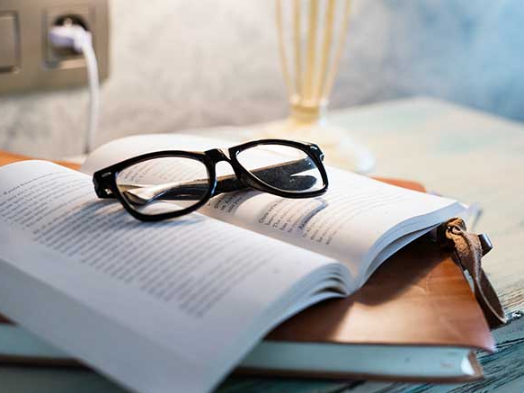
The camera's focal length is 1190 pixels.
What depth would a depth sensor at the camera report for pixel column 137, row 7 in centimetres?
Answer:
101.9cm.
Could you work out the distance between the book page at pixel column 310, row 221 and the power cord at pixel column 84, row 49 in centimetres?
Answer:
36.6cm.
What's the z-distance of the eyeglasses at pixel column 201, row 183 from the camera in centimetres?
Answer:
69.9cm.
